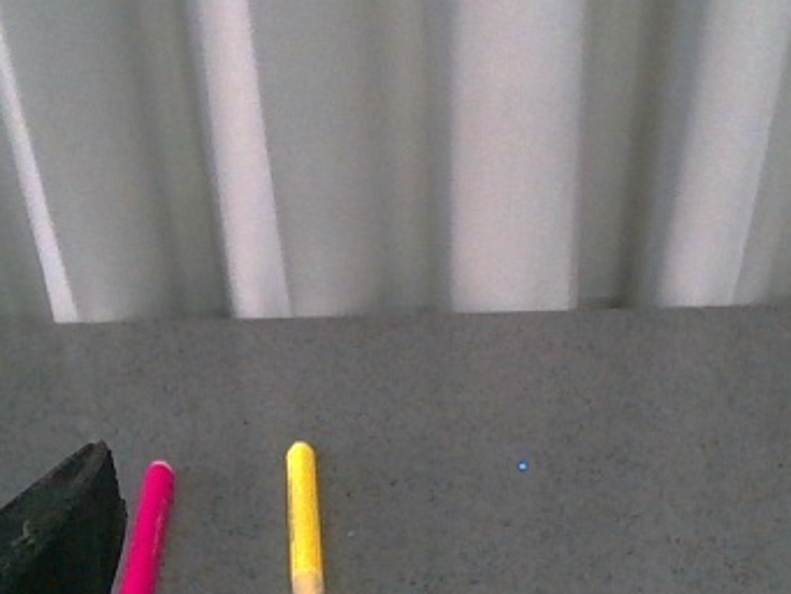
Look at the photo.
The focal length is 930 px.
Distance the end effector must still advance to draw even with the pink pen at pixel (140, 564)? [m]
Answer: 0.240 m
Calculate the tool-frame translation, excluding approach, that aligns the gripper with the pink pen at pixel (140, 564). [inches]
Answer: 5.5 in left, 11.0 in down
